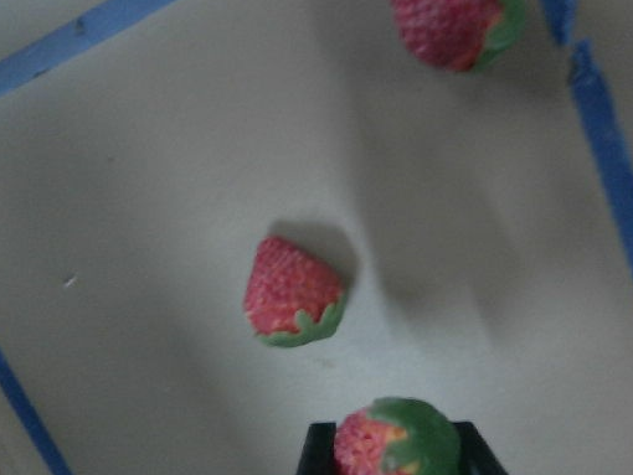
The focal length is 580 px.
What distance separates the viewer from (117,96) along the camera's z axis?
19.6 cm

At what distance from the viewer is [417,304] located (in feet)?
0.62

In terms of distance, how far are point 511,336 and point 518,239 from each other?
0.108 ft

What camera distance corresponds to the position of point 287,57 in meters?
0.18

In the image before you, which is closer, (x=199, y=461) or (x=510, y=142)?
(x=510, y=142)

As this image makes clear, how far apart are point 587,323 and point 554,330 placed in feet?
0.03

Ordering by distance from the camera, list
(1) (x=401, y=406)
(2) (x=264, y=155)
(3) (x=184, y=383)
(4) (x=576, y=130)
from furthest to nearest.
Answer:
1. (3) (x=184, y=383)
2. (2) (x=264, y=155)
3. (4) (x=576, y=130)
4. (1) (x=401, y=406)

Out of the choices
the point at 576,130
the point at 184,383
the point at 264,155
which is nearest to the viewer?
the point at 576,130

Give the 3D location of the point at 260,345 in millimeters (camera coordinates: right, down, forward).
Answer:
(-20, 39, 208)

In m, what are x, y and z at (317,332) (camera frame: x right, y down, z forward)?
(0.000, 0.029, 0.175)

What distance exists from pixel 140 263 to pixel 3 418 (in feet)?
0.33

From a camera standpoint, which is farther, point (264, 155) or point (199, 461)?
point (199, 461)

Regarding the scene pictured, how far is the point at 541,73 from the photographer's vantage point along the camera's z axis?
0.538 ft

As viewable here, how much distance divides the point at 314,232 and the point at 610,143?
0.309ft

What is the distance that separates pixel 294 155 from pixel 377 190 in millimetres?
29

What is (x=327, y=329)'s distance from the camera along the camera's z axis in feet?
0.58

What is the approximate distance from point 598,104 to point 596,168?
1.8cm

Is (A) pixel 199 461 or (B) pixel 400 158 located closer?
(B) pixel 400 158

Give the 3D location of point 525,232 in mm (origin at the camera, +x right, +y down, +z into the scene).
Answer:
(65, -2, 176)

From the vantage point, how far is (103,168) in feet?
0.67

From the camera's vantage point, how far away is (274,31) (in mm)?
178

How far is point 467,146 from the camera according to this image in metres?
0.17

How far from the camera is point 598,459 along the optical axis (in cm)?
19.0
